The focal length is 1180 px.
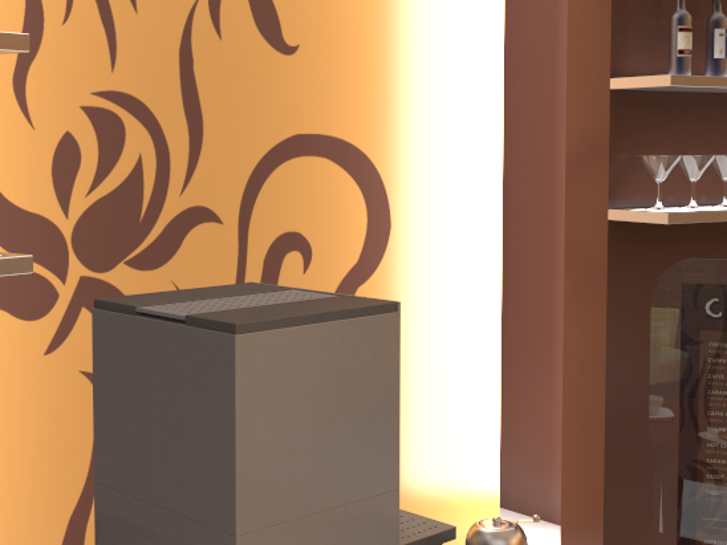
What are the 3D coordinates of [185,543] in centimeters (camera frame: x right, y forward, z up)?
(-19, 129, -29)

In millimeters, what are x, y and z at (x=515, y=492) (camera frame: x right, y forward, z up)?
(666, 5266, -967)

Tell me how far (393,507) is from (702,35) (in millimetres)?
3045

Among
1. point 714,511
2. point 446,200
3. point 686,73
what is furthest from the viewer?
point 446,200

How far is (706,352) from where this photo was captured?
1.14 m

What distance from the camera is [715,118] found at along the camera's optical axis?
4.08 metres

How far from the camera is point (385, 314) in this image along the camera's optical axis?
4.45 feet

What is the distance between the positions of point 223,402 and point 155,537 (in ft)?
0.70

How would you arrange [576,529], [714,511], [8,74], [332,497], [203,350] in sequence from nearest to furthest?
[714,511], [203,350], [332,497], [8,74], [576,529]

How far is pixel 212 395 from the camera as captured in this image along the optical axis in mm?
1233

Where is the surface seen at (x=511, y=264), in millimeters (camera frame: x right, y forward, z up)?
(645, 5183, 37)

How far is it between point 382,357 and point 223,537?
0.90ft

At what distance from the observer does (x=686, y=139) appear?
4.02 meters

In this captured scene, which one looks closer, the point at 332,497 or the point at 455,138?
the point at 332,497

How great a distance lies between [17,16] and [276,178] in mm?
1029

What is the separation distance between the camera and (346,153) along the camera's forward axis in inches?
161

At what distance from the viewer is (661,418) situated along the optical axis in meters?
1.16

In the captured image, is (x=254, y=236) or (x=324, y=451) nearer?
(x=324, y=451)

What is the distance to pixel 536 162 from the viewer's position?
16.5ft

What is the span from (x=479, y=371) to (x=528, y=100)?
1223 millimetres

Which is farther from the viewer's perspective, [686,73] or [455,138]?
[455,138]

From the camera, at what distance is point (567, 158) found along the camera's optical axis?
3.99 metres

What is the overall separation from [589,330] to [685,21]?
3.42 feet
